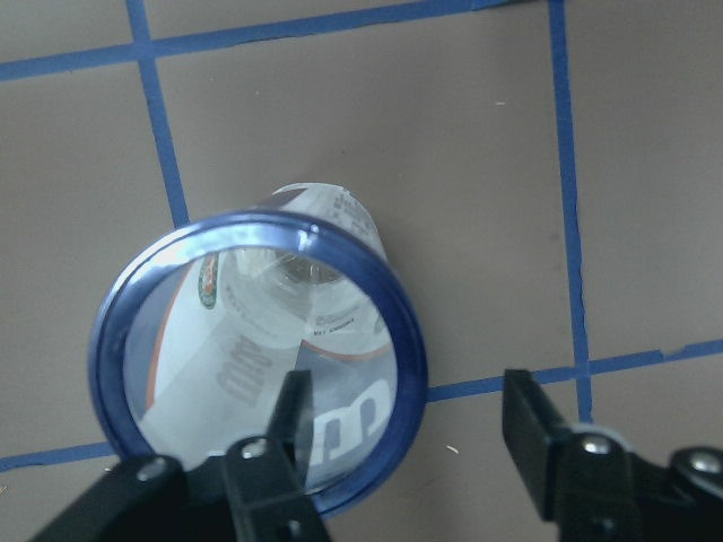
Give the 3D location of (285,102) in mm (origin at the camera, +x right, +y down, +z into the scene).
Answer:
(-50, -99, 312)

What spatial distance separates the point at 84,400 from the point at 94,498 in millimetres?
279

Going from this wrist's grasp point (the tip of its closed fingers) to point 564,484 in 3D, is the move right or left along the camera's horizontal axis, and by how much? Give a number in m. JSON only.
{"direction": "right", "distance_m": 0.023}

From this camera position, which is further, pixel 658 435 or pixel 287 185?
pixel 658 435

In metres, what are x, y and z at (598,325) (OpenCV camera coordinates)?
(0.149, 0.037, 0.347)

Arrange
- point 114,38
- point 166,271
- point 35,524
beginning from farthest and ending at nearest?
point 35,524
point 114,38
point 166,271

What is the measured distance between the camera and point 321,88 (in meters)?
0.31

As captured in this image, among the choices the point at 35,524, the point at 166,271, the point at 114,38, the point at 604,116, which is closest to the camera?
the point at 166,271

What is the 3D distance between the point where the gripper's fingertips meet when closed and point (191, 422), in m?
0.06

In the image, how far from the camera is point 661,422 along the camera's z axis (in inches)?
14.22

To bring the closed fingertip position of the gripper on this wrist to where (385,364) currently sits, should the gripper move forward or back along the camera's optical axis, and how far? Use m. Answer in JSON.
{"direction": "back", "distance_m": 0.024}

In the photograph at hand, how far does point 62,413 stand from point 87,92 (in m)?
0.20

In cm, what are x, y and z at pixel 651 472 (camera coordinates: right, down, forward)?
(5.8, 4.2, 10.8)

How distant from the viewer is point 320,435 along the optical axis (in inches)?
5.43

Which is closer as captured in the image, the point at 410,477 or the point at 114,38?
the point at 114,38

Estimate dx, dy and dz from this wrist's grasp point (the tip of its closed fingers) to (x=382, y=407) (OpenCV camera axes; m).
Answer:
(-0.008, -0.004, -0.026)

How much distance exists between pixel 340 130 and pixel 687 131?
0.22 meters

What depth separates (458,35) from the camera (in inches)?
12.24

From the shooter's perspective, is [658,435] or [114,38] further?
[658,435]

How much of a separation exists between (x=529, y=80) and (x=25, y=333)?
13.63 inches

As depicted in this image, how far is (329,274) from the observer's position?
12.63 inches

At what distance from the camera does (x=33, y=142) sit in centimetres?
30.8

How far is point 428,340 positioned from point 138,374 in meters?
0.23

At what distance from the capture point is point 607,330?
348 mm

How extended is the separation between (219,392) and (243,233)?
0.197ft

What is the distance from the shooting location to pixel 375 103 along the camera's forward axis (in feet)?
1.03

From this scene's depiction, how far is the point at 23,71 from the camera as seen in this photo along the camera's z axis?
0.30m
